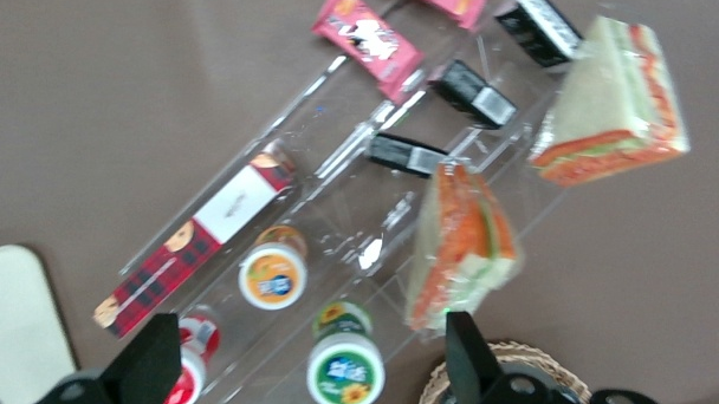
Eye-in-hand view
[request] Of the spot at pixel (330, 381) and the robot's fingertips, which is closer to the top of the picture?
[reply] the robot's fingertips
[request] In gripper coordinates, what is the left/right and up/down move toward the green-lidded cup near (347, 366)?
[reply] right 10 millimetres / down 119 millimetres
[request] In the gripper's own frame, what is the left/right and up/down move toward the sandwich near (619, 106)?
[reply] right 197 millimetres / up 69 millimetres
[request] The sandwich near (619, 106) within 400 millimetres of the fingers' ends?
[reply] yes
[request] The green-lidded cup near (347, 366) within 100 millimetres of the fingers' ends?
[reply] no
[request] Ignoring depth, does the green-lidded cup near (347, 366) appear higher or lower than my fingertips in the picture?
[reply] lower
